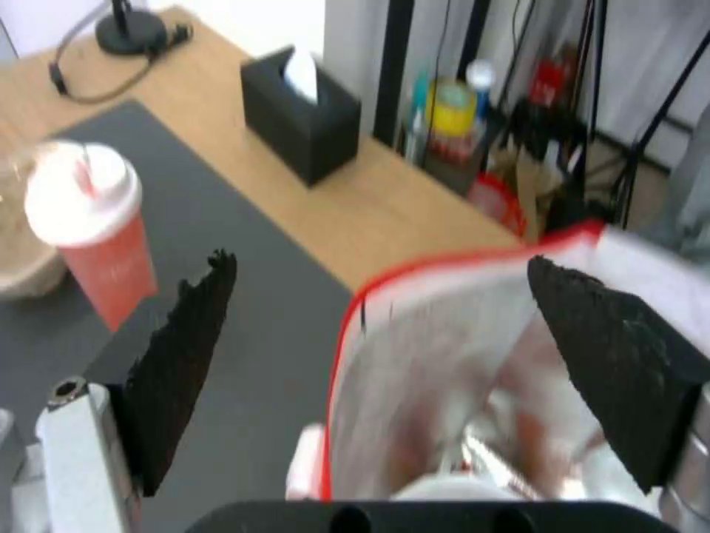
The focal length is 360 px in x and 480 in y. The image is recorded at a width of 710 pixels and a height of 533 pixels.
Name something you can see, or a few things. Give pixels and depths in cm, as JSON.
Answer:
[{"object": "cup", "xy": [92, 223], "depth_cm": 31.3}]

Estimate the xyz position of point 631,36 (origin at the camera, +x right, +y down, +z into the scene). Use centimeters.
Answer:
(174.1, -108.1, 224.3)

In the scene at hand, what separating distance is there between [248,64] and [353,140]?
0.219 meters

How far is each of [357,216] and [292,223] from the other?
113 mm

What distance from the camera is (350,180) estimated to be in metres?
0.678

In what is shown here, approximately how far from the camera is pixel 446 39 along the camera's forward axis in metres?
1.067

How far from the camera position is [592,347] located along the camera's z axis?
0.096 m

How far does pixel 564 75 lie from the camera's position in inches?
89.96

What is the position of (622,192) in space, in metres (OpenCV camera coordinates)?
(1.312, -0.268, 1.752)

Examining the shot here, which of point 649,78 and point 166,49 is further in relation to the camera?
point 649,78

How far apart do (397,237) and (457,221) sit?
0.125m

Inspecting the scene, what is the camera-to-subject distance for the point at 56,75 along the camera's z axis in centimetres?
69.5

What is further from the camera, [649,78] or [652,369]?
[649,78]

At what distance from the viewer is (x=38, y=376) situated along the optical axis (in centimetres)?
42.9

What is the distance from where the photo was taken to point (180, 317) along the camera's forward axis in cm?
8.8

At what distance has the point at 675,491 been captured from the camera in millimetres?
75

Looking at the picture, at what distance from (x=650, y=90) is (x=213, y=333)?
9.960ft

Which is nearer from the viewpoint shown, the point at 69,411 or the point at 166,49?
the point at 69,411
